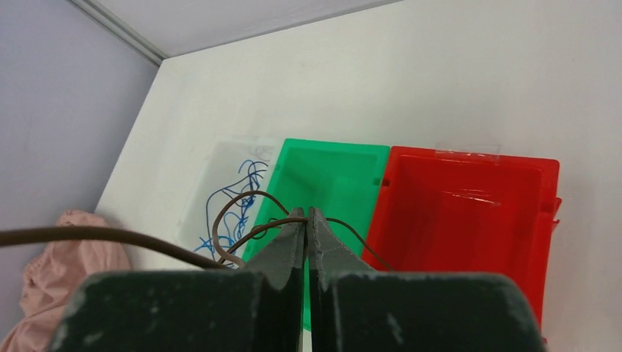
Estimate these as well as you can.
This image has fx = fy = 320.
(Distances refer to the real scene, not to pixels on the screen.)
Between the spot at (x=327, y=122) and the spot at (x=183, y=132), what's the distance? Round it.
31 centimetres
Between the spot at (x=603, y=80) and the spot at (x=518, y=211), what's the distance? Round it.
15 centimetres
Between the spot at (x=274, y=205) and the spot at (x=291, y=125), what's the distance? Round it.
17 centimetres
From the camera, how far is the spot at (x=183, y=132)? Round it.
60 centimetres
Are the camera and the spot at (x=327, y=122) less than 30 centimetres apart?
Nope
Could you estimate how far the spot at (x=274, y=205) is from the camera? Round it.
33 centimetres
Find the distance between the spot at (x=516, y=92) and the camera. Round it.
32 centimetres
